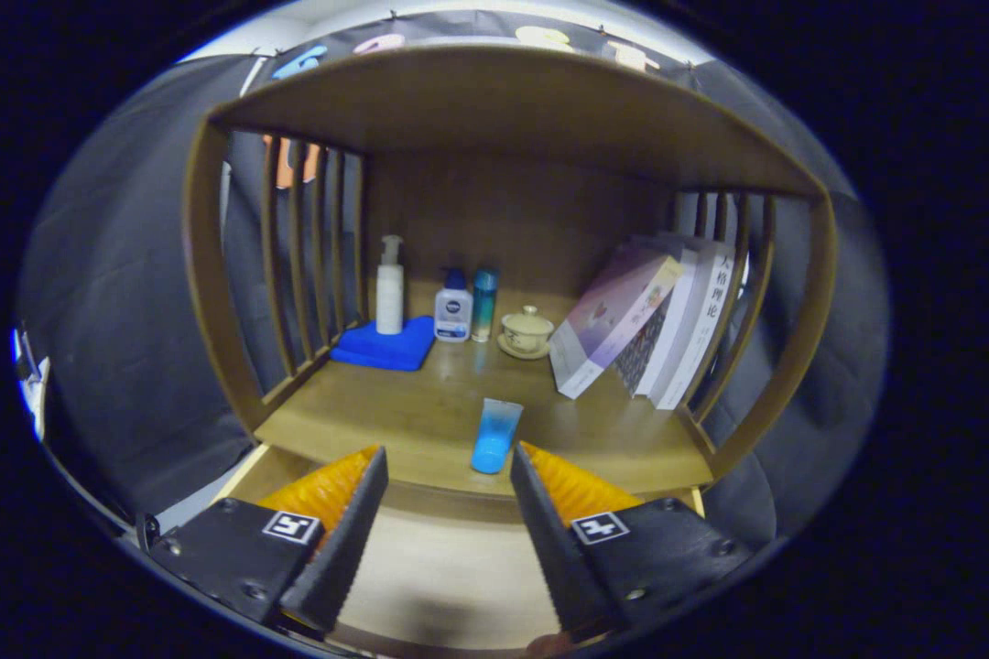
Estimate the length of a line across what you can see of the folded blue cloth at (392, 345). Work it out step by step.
True size ≈ 16.1 cm
Endpoints: (331, 353), (433, 341)
Size in pixels = √((433 - 331)² + (353 - 341)²) = 103 px
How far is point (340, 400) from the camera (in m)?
0.33
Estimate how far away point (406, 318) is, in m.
0.55
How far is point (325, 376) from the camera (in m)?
0.38
